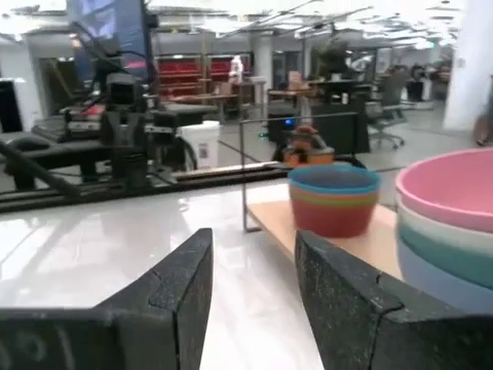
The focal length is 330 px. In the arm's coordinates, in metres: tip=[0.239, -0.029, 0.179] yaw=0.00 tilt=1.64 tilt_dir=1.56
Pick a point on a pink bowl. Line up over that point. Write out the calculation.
Pink bowl: pixel (477, 189)
Going straight down, the gripper lands: below the picture
Error right in the picture ≈ 0.212 m
Error up in the picture ≈ 0.180 m
Picture right, in the arm's axes = (cos(yaw), sin(yaw)) = (cos(0.00), sin(0.00)) = (1.000, 0.000)
Picture up, in the arm's axes = (-sin(yaw), cos(yaw)) = (0.000, 1.000)
Move = error right × picture right + error up × picture up = 0.212 × (1.000, 0.000) + 0.180 × (0.000, 1.000) = (0.212, 0.180) m
Target = tip + move = (0.239, -0.029) + (0.212, 0.180) = (0.451, 0.151) m
Distance to move = √(0.212² + 0.180²) = 0.278 m
Already lined up (within 0.02 m)? 0.278 ≥ 0.02, so no
